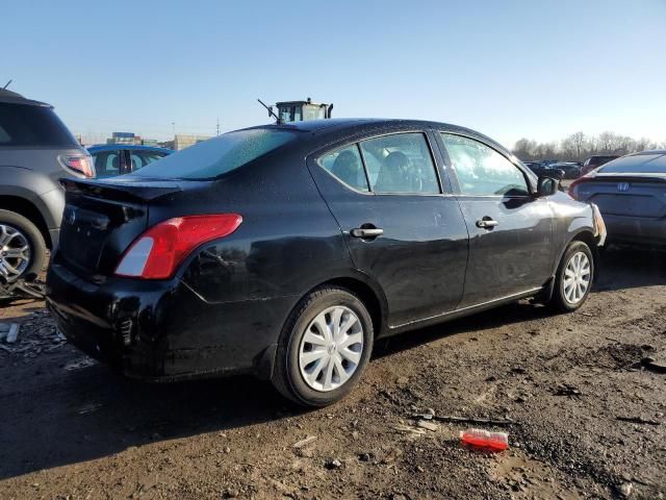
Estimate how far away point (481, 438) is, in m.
2.759
